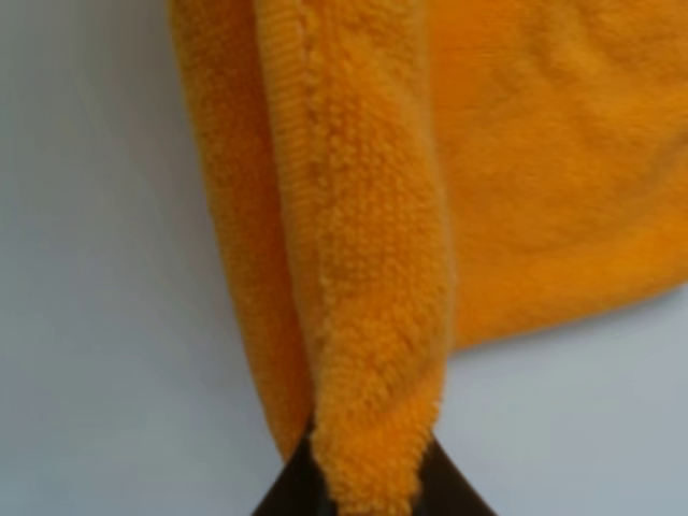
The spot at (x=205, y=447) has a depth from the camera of 0.231 m.
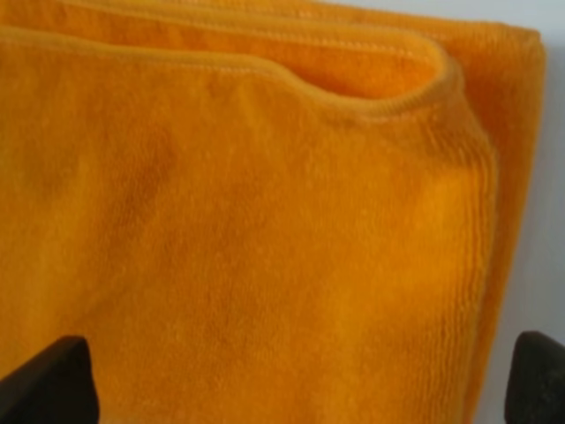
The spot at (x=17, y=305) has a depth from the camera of 0.208 m.
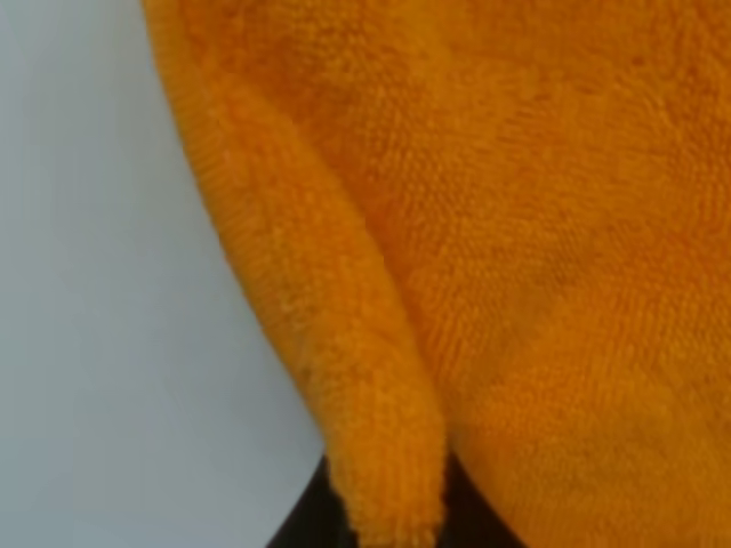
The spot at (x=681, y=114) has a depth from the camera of 0.107 m.
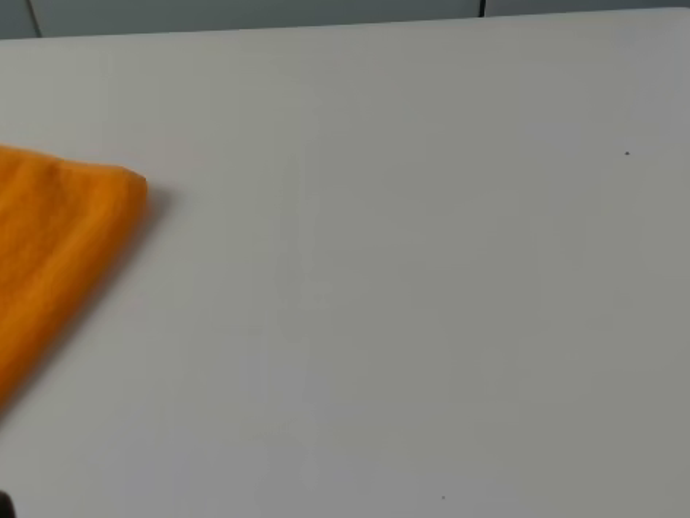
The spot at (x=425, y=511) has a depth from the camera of 0.374 m.
